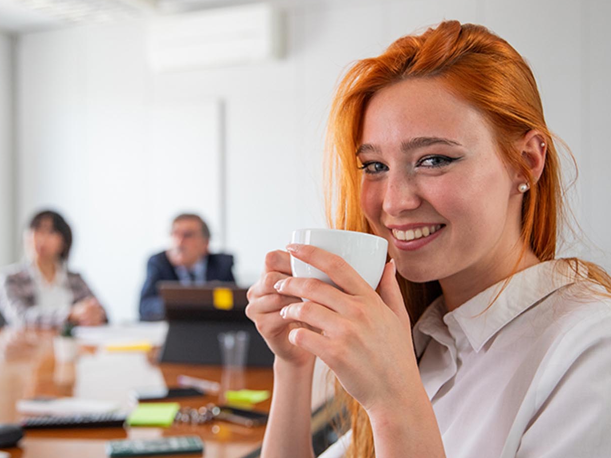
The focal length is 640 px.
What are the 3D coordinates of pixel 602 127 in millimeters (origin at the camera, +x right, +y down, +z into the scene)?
(1701, -583, 3658)

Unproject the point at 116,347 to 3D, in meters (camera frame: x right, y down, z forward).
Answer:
(-0.74, 0.46, 2.53)

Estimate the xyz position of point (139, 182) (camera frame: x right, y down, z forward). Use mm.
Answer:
(-1345, -381, 5254)

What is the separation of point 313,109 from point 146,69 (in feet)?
5.28

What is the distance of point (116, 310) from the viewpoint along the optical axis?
5.36 metres

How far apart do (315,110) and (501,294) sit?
3546 mm

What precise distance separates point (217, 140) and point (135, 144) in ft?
2.58

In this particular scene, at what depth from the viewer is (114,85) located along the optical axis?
5.34 m

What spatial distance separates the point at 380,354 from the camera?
0.73 meters

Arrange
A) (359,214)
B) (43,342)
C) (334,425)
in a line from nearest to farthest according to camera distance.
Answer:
(359,214), (334,425), (43,342)

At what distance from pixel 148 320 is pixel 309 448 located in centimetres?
275

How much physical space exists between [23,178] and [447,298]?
5.45 m

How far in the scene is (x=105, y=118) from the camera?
212 inches

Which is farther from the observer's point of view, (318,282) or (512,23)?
(512,23)

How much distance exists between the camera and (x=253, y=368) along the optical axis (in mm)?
2138

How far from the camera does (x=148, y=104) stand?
521cm

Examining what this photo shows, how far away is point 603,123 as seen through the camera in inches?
144

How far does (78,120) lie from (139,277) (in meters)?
1.46

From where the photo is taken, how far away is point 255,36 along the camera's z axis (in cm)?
465

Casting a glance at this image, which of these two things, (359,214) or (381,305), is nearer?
(381,305)

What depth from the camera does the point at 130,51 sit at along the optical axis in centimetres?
528

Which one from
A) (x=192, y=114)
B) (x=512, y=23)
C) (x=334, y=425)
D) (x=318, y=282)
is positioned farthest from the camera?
(x=192, y=114)

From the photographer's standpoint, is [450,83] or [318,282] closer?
[318,282]
